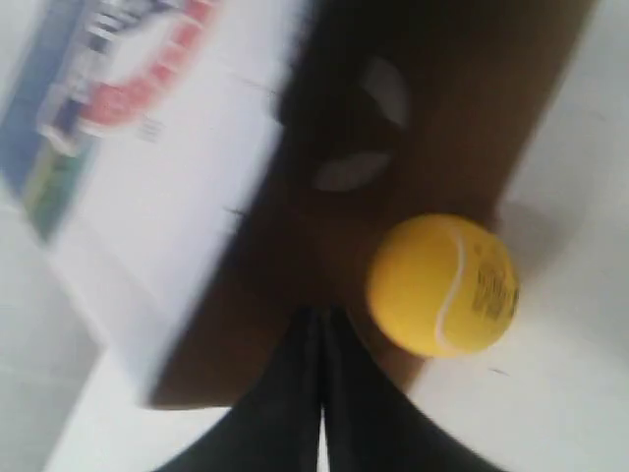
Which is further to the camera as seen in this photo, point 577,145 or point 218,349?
point 577,145

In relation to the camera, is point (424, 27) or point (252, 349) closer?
point (252, 349)

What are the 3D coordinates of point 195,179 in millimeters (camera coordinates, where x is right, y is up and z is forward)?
(-37, 11, 154)

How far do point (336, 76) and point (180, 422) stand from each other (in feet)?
0.811

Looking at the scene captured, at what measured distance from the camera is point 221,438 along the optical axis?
67 millimetres

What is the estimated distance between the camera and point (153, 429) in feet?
1.097

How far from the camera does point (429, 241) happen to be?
0.595ft

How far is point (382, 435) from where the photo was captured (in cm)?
6.7

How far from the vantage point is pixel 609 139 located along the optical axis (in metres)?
0.212

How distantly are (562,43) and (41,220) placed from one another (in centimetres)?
25.6

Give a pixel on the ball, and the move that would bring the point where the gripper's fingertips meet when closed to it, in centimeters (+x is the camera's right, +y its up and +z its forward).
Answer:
(442, 285), offset (4.4, 0.6, 5.2)

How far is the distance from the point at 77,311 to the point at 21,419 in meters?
0.111

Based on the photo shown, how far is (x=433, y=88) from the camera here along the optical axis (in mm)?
265

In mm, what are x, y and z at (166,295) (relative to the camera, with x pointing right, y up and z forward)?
(-44, -25, 148)

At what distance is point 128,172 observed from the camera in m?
0.180

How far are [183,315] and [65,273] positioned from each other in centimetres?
8.0

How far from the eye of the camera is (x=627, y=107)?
0.695 ft

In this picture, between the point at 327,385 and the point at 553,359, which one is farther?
the point at 553,359
